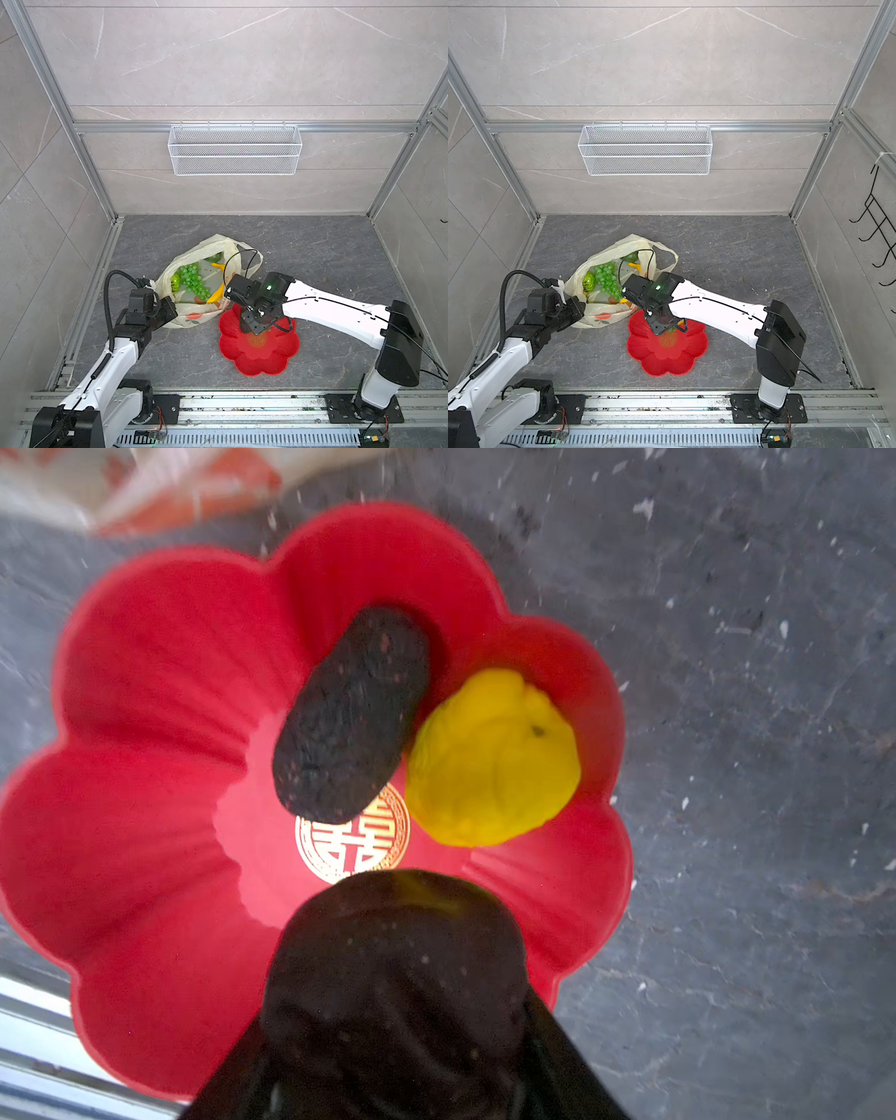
(1) Please report the distance between the lens and the yellow lemon at <496, 759>. Measure in m.
Solution: about 0.136 m
(2) Side of the yellow lemon at <496, 759> with respect to the end effector: left or right?
Solution: right
(3) What's the forward offset of the red flower-shaped plate at <148, 789> from the fingertips along the tool axis, in m?
Solution: about 0.087 m
(4) Estimate the sideways and vertical offset of the red flower-shaped plate at <148, 789> from the gripper's line of sight. Measure in m.
Solution: left: 0.110 m, up: 0.007 m
